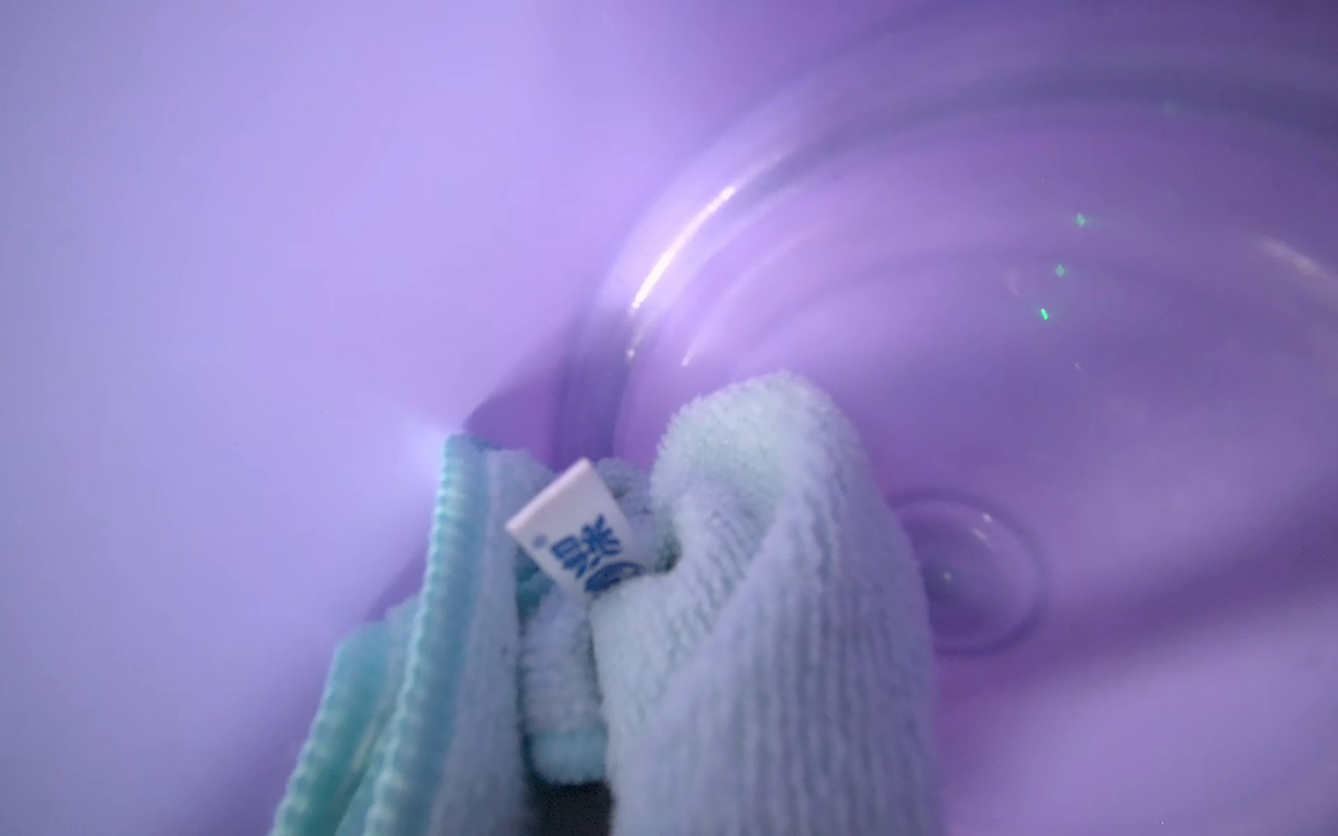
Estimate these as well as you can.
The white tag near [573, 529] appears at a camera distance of 7.5 cm.
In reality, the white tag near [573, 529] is 2.0 cm wide.
